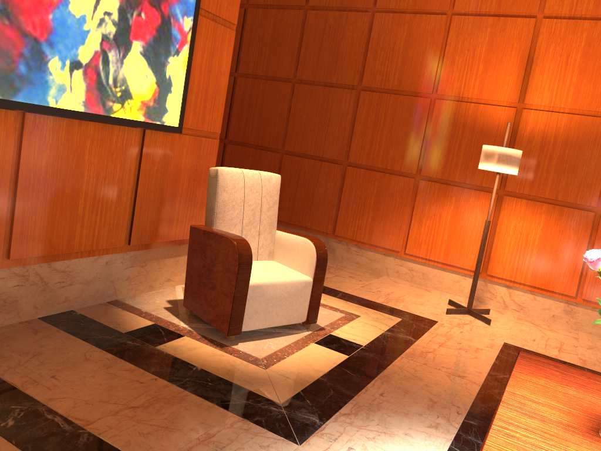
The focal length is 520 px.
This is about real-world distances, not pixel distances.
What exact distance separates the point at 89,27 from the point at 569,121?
12.8 feet

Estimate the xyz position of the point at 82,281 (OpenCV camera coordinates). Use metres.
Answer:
(-1.31, 0.46, 3.12)

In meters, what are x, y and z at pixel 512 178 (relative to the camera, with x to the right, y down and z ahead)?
(1.94, -0.24, 4.76)

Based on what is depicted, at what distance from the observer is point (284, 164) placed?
591 cm

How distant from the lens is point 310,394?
2.56 metres

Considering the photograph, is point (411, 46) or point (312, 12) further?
point (312, 12)

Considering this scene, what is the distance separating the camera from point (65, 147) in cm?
279

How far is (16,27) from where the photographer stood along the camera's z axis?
2369 millimetres

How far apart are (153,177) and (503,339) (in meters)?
2.84

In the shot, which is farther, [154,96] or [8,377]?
[154,96]

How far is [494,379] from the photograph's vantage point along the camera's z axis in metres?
3.15

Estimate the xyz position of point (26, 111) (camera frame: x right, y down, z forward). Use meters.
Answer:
(-1.31, -0.45, 2.49)

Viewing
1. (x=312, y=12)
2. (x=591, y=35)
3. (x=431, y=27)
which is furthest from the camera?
(x=312, y=12)

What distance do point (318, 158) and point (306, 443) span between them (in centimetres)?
389

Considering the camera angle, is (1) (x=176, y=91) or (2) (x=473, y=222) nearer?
(1) (x=176, y=91)

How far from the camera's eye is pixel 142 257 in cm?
352

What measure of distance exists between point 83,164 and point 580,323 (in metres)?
4.22

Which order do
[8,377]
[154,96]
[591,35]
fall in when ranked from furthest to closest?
[591,35]
[154,96]
[8,377]

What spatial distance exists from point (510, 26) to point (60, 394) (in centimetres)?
458

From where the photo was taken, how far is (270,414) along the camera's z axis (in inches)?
91.0

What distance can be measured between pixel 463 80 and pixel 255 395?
12.1 feet

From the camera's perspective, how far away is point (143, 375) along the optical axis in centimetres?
246

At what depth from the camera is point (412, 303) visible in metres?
4.51
